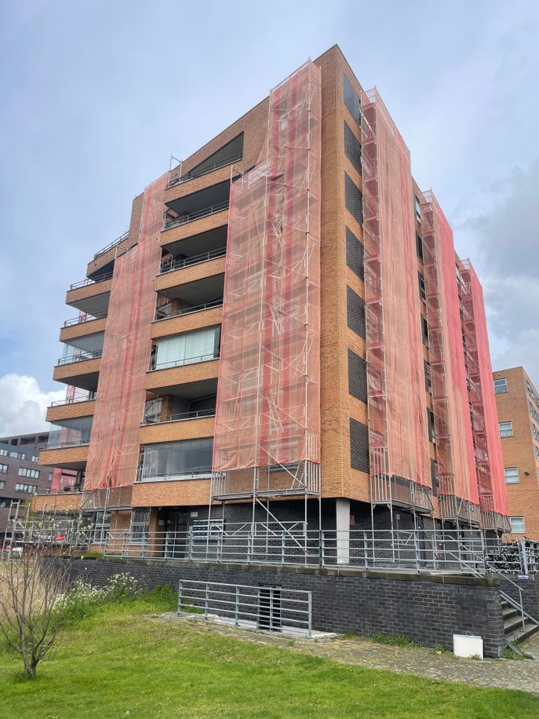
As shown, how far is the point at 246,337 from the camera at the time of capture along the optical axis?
80.3 feet

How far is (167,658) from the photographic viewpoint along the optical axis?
11.5m

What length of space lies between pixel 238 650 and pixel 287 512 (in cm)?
1040

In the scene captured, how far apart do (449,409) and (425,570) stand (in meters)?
19.4

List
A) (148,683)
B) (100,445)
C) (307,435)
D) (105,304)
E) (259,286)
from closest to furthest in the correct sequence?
(148,683) → (307,435) → (259,286) → (100,445) → (105,304)

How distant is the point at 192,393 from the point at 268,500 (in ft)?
29.4

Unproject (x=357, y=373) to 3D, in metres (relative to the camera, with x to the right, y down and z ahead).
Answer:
(3.71, 0.58, 23.74)

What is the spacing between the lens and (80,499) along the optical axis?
103 ft

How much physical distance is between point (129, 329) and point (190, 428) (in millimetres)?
8613

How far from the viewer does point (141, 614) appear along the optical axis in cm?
1609

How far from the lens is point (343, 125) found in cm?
2666

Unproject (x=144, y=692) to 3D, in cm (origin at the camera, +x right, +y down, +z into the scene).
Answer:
(-203, 543, 920)

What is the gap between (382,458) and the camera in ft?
75.2

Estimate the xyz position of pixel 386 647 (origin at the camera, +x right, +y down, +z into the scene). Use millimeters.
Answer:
(2531, 6241, 12196)

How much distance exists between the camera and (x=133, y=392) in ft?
97.1

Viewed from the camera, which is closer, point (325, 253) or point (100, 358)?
point (325, 253)

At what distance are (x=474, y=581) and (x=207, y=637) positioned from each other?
19.8 ft

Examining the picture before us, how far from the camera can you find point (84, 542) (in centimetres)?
2774

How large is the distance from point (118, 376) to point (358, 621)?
70.5 ft

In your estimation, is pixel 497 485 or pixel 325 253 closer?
pixel 325 253

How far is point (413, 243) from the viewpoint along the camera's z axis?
3194cm

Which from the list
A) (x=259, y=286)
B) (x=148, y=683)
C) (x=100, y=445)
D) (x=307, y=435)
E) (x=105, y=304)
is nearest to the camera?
(x=148, y=683)

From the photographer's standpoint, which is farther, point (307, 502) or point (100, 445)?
point (100, 445)
